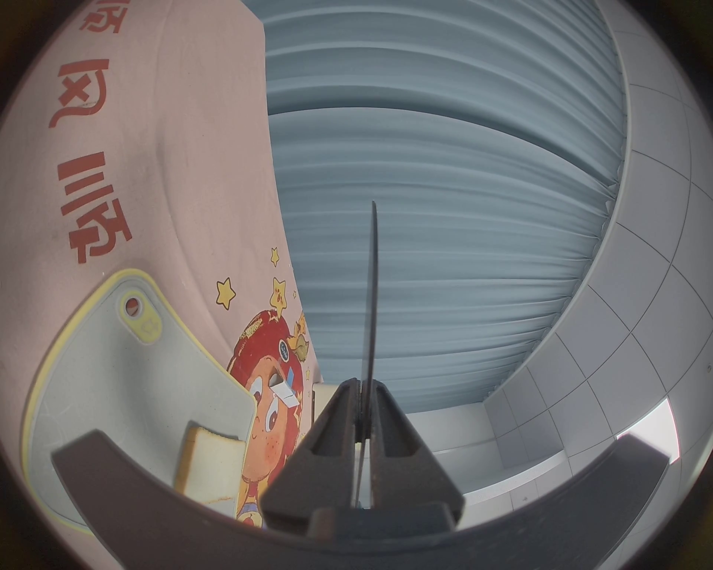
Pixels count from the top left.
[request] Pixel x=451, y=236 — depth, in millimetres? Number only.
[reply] 942
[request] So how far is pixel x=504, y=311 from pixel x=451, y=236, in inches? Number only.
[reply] 33.9
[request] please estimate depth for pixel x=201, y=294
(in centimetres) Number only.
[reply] 16.3
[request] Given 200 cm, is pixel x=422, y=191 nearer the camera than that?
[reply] yes
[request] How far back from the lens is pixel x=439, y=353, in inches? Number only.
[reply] 60.7
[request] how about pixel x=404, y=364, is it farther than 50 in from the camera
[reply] yes
